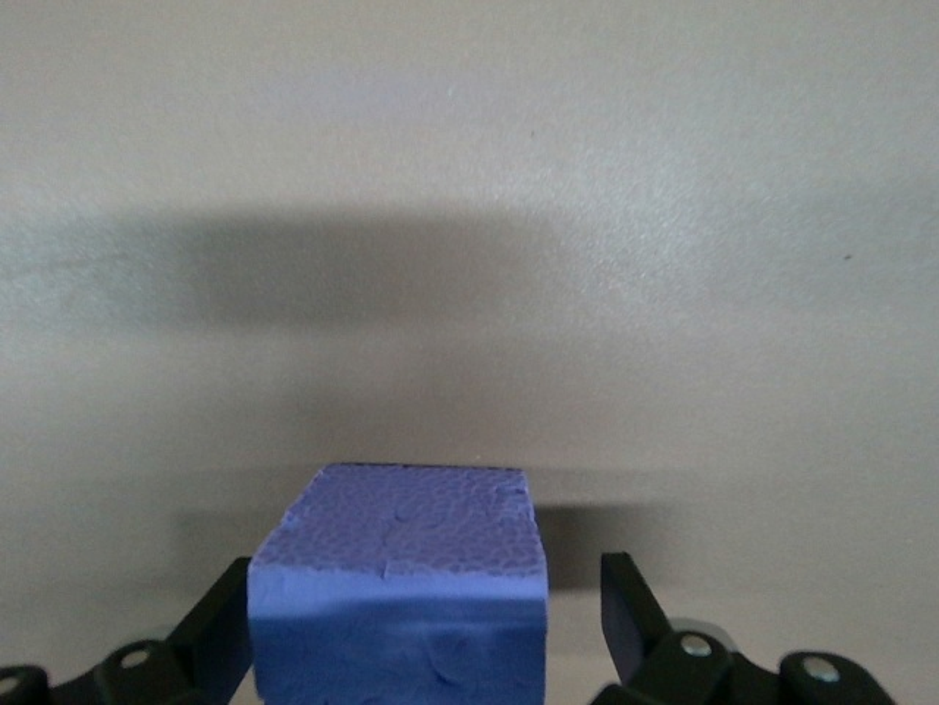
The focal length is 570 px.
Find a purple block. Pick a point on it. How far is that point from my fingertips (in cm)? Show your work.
Where the fingertips would meet: pixel (435, 561), depth ≈ 16.4 cm
Purple block: pixel (399, 580), depth ≈ 10.8 cm
Ahead = object depth - fingertip depth = 10.8 - 16.4 = -5.6 cm
Right of the fingertips ≈ -0.3 cm
Down from the fingertips ≈ -1.7 cm
Distance = sqrt(ahead^2 + right^2 + down^2) = sqrt((-5.6)^2 + (-0.3)^2 + (-1.7)^2) = 5.9 cm
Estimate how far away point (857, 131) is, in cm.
14.8
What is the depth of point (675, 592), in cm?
17.1
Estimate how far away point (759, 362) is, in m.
0.159
